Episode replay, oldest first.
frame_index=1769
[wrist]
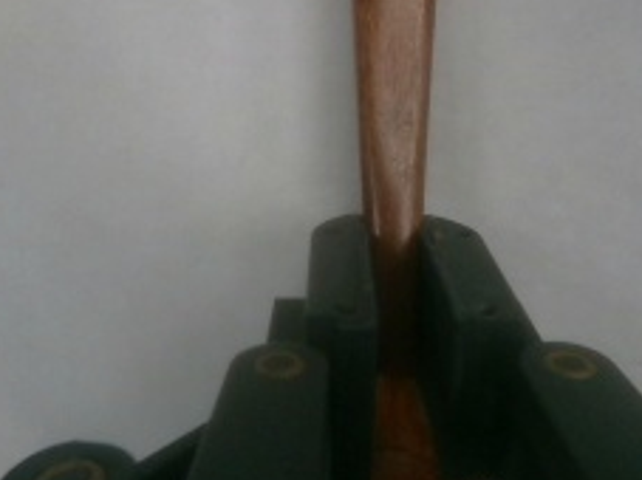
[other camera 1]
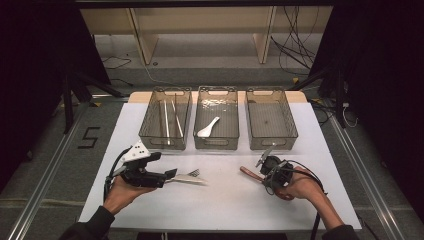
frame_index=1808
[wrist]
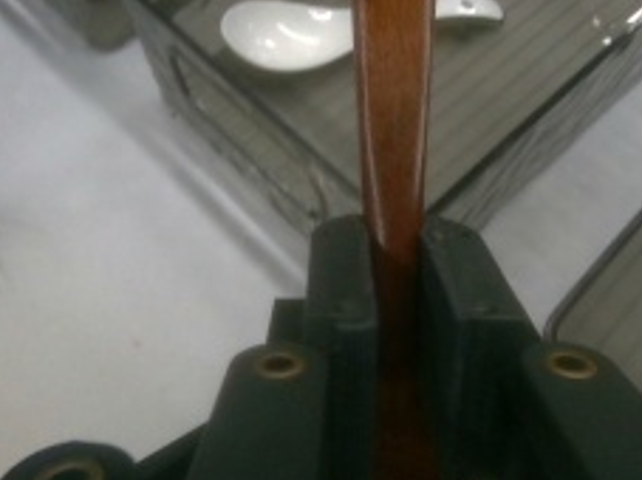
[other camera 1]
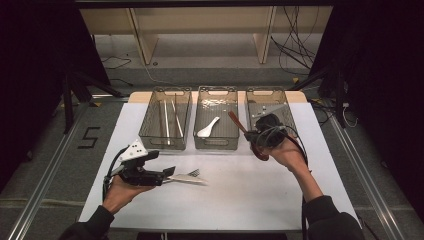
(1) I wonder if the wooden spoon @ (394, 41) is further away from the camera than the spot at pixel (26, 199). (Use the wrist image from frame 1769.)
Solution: no
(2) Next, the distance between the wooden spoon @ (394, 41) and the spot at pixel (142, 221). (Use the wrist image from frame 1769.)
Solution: 0.061 meters
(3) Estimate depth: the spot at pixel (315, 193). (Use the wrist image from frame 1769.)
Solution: 0.120 meters
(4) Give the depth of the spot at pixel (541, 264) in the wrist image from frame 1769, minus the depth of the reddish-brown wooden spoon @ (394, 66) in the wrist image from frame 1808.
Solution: 0.032 meters
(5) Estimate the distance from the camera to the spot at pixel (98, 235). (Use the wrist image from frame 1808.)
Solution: 0.256 meters
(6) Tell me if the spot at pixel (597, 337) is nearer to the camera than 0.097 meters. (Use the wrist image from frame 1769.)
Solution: no
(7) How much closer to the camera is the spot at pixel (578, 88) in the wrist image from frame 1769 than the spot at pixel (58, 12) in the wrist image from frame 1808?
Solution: 0.182 meters
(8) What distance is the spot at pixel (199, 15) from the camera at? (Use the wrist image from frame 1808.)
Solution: 0.269 meters
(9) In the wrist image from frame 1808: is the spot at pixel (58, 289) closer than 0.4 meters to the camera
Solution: yes
